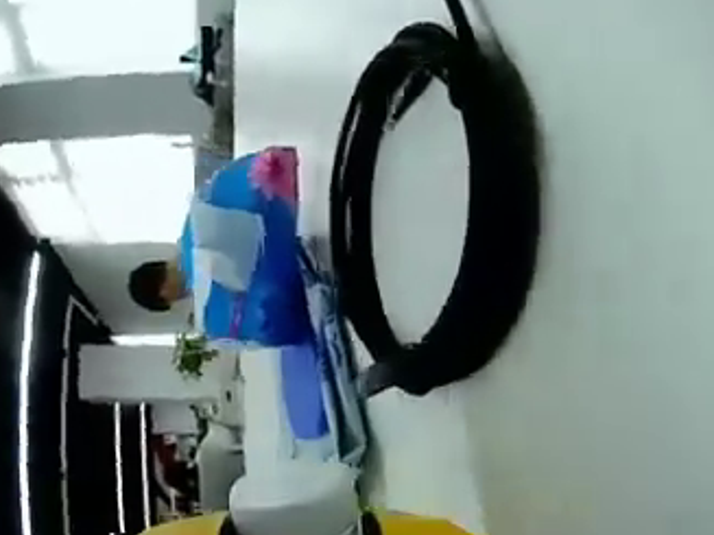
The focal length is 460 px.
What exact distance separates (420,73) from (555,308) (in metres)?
0.104

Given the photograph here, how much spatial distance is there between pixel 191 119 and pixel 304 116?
2978 millimetres

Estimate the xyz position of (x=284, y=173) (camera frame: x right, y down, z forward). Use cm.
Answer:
(-4.8, -6.4, 30.7)

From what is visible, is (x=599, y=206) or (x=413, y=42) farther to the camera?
(x=413, y=42)

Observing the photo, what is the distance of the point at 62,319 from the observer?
442.0 cm

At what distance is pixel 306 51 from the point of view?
38.2 centimetres

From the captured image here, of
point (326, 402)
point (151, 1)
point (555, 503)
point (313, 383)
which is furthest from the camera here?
point (151, 1)

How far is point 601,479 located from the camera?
8.4 centimetres

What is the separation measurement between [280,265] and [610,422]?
0.248 m

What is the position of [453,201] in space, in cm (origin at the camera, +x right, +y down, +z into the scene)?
(3.2, -2.2, 15.2)

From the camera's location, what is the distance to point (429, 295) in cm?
16.8

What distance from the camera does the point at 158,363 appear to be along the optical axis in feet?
15.489

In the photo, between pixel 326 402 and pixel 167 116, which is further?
pixel 167 116

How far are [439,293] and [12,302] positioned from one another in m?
4.584

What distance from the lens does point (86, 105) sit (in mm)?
2657

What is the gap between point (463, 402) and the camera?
0.144m

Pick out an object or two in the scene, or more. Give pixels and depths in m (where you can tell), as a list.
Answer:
- white table (710, 293): 0.063 m
- coiled black cable (437, 217)

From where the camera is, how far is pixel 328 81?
0.311 metres
